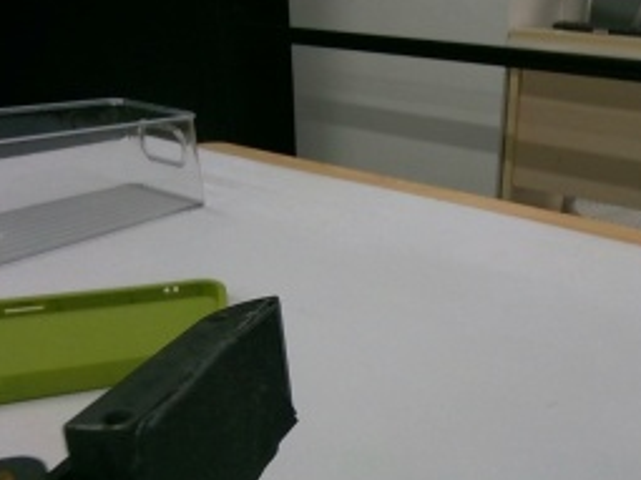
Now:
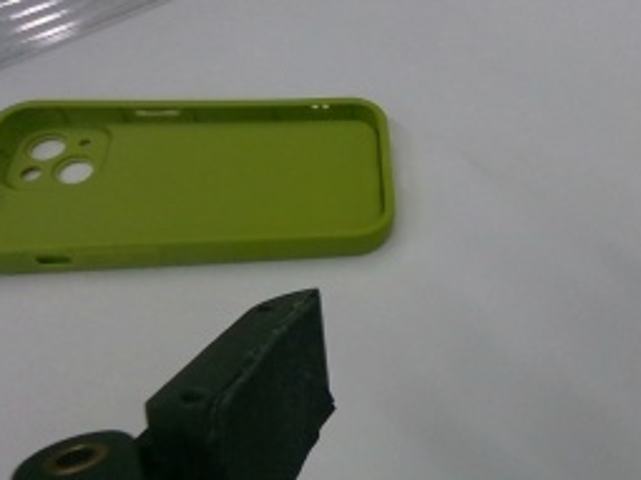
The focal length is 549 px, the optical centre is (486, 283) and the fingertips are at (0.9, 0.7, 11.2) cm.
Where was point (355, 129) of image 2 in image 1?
[200, 301]
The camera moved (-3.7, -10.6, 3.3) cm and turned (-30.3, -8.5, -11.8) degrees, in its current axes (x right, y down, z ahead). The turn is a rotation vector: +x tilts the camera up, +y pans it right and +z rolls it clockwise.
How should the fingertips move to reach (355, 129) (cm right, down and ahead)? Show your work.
In image 1: (200, 301)
Lens distortion: small
With the camera's turn undone = (200, 301) rotated by (30.3, 8.5, 11.8) degrees = (296, -63)
Shift in y = -63 - 129 = -192 px
Pixels from centre = -63 - 283 = -346 px
Depth = (focal length * move down - pixels from centre * move ahead) / shift = (549 * (-10.6) - (-346) * 3.3) / (-192) = (-5819.4 - (-1141.8)) / (-192) = -4677.6 / (-192) = 24.4 cm
Right of the camera = (x - centre x) * depth / focal length = (355 - 486) * 24.4 / 549 = -5.8 cm
Down from the camera = (y - centre y) * depth / focal length = (129 - 283) * 24.4 / 549 = -6.8 cm
From the fingertips = (right, down, depth) - fingertips = (-5.8, -6.8, 24.4) - (0.9, 0.7, 11.2) = (-6.7, -7.5, 13.2) cm
Between the fingers? no
